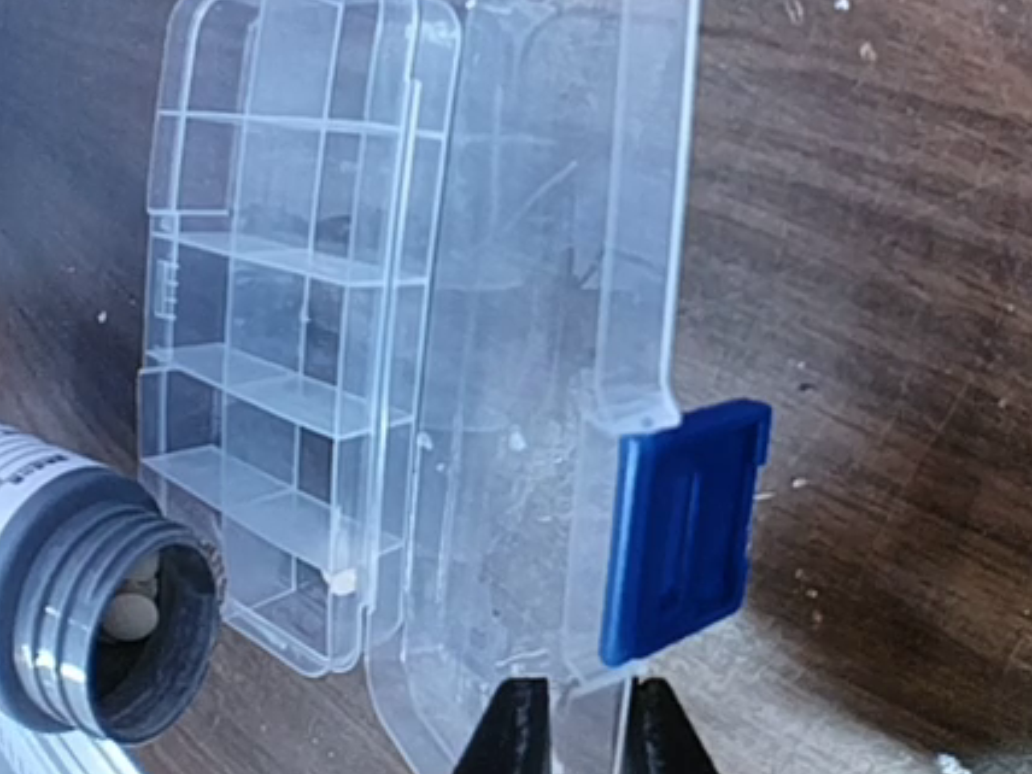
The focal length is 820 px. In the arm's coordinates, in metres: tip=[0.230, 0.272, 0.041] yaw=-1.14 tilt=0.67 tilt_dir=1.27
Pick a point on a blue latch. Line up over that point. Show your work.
Blue latch: pixel (690, 473)
Spot straight below the gripper: (584, 711)
Gap right in the picture ≈ 0.019 m
Gap up in the picture ≈ 0.036 m
Picture right, in the arm's axes = (cos(yaw), sin(yaw)) = (cos(-1.14), sin(-1.14)) = (0.418, -0.909)
Picture up, in the arm's axes = (-sin(yaw), cos(yaw)) = (0.909, 0.418)
Move = gap right × picture right + gap up × picture up = 0.019 × (0.418, -0.909) + 0.036 × (0.909, 0.418) = (0.041, -0.002) m
Goal = tip + move = (0.230, 0.272) + (0.041, -0.002) = (0.271, 0.270) m
Length of the move = √(0.041² + (-0.002)²) = 0.041 m
Lined up to begin with (within 0.02 m)? 0.041 ≥ 0.02, so no
